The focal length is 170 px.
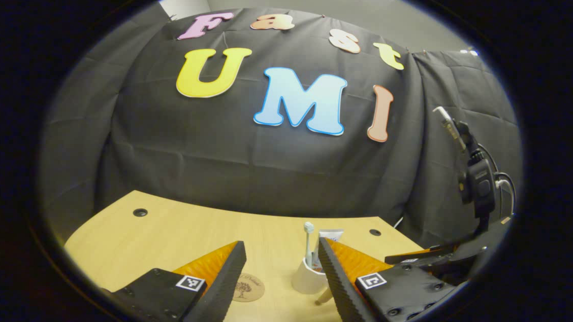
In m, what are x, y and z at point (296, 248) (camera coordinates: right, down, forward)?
(0.037, 0.328, 0.468)

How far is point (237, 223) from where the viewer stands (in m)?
0.560

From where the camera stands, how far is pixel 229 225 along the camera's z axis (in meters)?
0.530

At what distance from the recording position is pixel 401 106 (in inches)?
31.55

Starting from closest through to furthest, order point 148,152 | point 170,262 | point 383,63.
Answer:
point 170,262 < point 148,152 < point 383,63

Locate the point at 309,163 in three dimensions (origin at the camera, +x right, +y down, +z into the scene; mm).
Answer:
(111, 13, 775)

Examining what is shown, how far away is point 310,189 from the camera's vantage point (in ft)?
2.589

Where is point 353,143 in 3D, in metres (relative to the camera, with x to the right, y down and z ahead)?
(0.345, -0.106, 0.781)

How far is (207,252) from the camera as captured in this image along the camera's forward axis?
1.160ft

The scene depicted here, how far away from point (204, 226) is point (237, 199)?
277 mm

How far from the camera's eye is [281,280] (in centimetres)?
30.7

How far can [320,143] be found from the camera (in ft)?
2.528

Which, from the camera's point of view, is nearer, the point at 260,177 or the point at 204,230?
the point at 204,230

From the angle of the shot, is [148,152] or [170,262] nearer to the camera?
[170,262]

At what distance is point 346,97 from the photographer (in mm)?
748

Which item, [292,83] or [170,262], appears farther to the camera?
[292,83]

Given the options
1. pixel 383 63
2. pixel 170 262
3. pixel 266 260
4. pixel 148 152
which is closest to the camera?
pixel 170 262

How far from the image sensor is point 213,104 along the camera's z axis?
66.6 centimetres

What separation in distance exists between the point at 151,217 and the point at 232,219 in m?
0.335

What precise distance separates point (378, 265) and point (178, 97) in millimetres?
918

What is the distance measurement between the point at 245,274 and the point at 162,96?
928 mm

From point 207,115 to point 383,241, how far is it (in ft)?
3.374

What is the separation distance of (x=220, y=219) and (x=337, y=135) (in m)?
0.685
